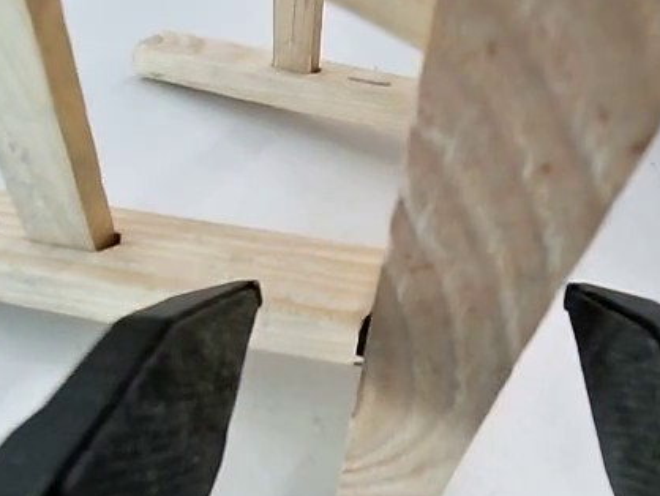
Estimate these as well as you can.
Input: Find the depth of the surface at column 302, row 95. [mm] No need to be exact.
Output: 274
Input: Find the depth of the surface at column 427, row 293. [mm] No need to be exact.
Output: 79
Input: Find the depth of the surface at column 177, row 370. [mm] No need to be exact.
Output: 73
Input: Find the depth of the surface at column 442, row 269. [mm] No need to be exact.
Output: 76
Input: Find the depth of the surface at column 649, row 49. [mm] No need to be exact.
Output: 51
Input: Find the depth of the surface at column 427, row 111. [mm] No need to be exact.
Output: 65
Input: Can you tell how far the surface at column 422, row 403 is from the camera? [mm] No need to be exact.
Output: 93
